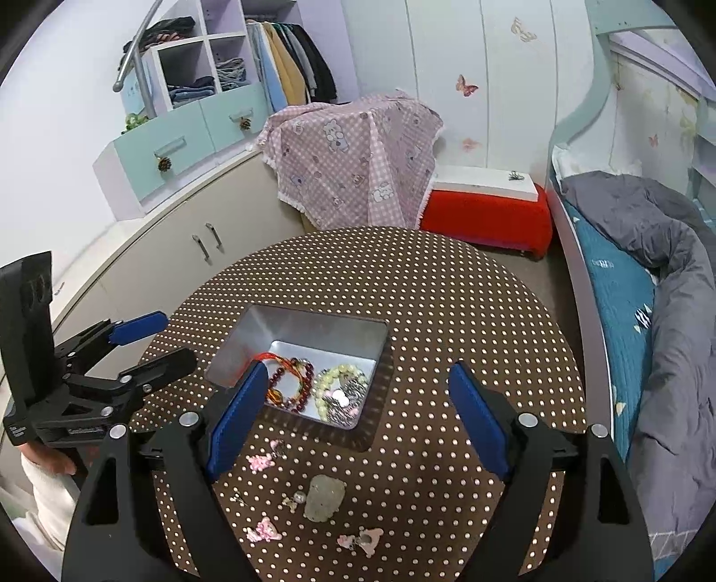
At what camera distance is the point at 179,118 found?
67.2cm

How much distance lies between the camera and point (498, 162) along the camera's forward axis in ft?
4.345

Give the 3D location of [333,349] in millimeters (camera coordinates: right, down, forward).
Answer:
(-24, 59, 280)

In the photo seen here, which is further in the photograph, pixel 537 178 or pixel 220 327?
pixel 537 178

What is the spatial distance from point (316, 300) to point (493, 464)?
1.003 feet

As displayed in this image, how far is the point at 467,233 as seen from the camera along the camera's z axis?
1.362 meters

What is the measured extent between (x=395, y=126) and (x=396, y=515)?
3.790ft

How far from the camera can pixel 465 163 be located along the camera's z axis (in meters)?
1.416

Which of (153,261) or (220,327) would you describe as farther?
(153,261)

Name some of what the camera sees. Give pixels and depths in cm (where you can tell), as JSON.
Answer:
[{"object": "red box", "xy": [488, 215], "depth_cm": 124.2}, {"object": "dark red bead bracelet", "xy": [291, 381]}, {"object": "silver tin", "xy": [313, 316], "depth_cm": 24.7}, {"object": "translucent stone", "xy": [325, 497], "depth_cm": 17.4}]

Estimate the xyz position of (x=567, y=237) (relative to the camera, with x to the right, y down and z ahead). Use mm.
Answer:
(893, -232, 912)

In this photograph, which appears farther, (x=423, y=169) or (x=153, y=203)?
(x=423, y=169)

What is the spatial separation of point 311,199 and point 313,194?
0.027m

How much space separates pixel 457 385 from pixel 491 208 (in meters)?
1.349

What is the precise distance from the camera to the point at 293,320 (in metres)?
0.262

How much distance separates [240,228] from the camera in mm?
969

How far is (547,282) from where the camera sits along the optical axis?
1168 millimetres

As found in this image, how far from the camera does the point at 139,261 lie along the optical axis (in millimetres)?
617
